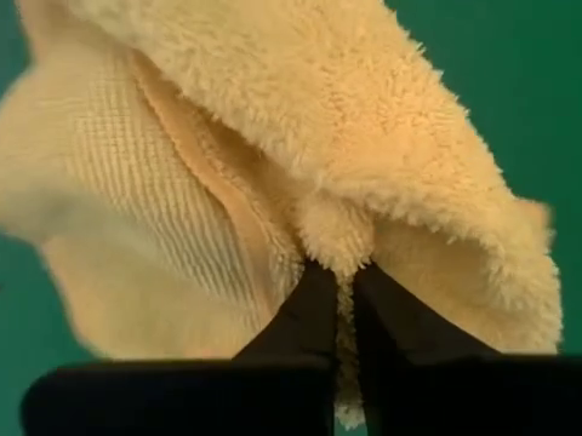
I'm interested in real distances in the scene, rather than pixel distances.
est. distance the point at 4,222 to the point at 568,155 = 6.9 inches
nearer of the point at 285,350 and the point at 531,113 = the point at 285,350
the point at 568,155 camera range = 5.0 inches
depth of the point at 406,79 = 4.0 inches
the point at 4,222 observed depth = 4.5 inches
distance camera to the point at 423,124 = 3.9 inches
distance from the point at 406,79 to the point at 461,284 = 2.2 inches
